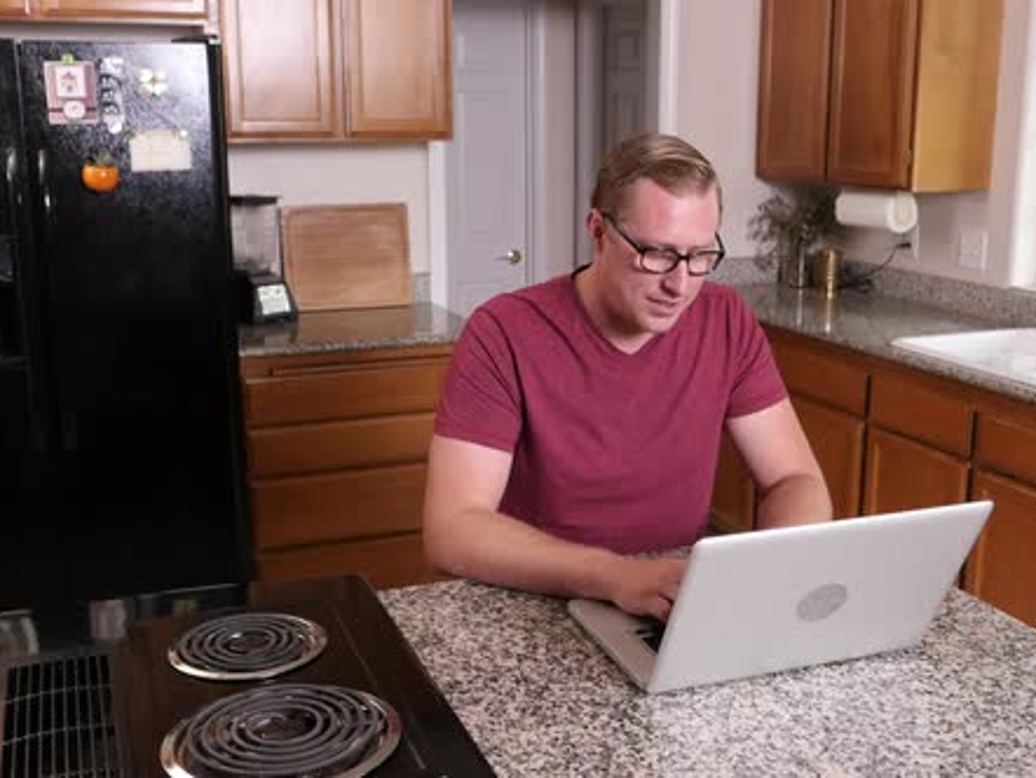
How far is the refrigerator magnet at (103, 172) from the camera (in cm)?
301.6
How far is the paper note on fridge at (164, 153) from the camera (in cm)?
307.2
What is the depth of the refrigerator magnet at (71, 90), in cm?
297.7
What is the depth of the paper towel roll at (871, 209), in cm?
378.9
